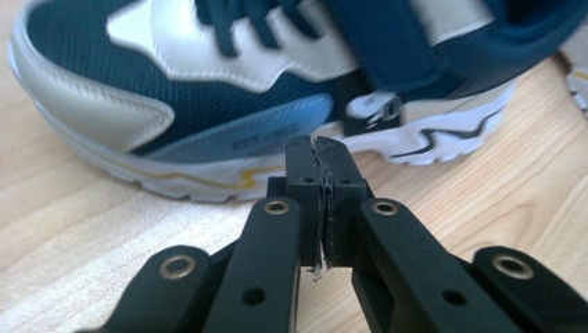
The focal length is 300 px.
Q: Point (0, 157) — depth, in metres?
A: 0.122
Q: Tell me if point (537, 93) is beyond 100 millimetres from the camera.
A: Yes.
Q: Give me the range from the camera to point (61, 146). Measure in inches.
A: 5.1
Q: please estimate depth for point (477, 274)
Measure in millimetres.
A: 59
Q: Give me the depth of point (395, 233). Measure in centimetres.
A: 6.7
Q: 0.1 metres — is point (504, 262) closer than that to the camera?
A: Yes.
